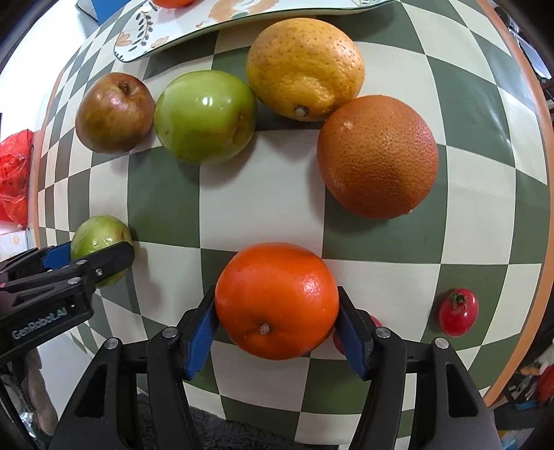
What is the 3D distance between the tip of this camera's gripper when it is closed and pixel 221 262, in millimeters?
42

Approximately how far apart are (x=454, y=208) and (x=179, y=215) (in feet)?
0.608

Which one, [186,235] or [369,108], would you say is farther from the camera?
[186,235]

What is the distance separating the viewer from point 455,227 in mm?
100

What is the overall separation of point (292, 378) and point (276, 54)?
20.5 centimetres

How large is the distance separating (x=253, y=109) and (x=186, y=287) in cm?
13.0

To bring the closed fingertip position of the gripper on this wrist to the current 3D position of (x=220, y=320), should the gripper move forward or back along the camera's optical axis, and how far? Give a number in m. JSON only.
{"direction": "back", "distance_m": 0.034}

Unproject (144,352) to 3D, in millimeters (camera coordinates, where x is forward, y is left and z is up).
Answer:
(63, 51, -46)

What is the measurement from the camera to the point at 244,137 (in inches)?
4.15

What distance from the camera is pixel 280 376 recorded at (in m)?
0.143

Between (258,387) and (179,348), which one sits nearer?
(179,348)

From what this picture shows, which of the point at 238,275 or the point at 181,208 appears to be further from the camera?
the point at 181,208

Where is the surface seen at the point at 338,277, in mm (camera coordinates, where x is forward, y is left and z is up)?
(122, -38, -25)

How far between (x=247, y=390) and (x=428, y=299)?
6.55 inches

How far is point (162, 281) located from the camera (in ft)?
0.504

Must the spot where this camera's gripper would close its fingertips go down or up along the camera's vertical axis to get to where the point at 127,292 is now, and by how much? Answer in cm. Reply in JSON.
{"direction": "down", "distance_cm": 2.0}

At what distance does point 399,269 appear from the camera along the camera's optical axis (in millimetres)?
113

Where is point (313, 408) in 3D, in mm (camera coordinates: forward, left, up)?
(143, -34, -156)

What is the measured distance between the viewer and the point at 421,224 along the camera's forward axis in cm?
10.6

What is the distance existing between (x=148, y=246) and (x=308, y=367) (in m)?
0.157

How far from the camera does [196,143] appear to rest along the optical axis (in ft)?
0.300

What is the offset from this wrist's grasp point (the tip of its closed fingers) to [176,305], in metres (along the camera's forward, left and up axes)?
(0.025, 0.081, -0.021)

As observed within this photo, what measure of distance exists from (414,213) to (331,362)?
117 mm

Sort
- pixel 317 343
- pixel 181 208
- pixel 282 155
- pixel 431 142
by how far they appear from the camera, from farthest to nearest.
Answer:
pixel 181 208, pixel 282 155, pixel 317 343, pixel 431 142

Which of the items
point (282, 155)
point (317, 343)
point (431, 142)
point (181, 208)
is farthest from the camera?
point (181, 208)

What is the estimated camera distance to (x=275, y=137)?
11.8 centimetres

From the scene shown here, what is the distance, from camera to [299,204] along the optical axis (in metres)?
0.121
